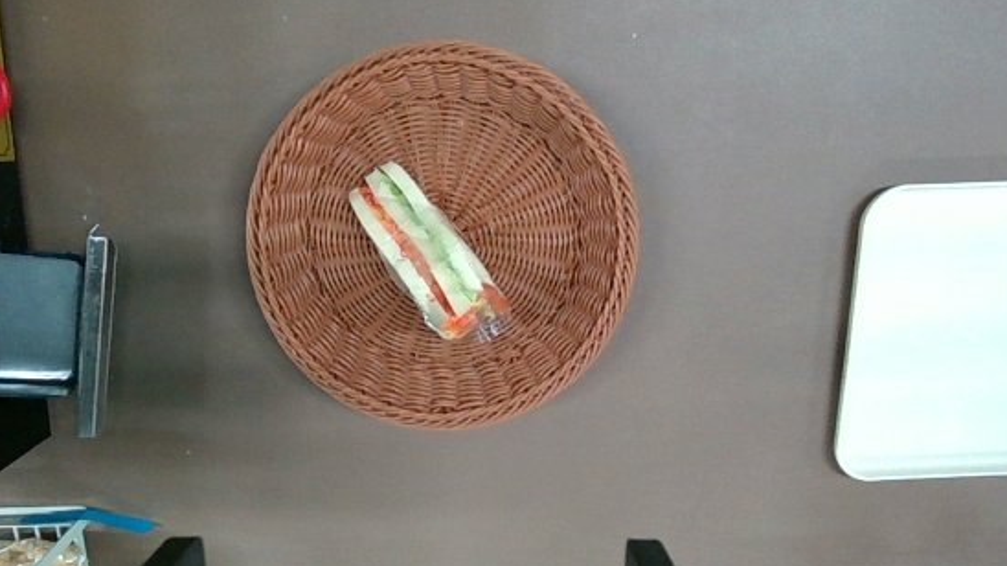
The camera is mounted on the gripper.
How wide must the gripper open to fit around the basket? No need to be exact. Close to 29cm.
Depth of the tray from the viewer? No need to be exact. Maybe 61cm.
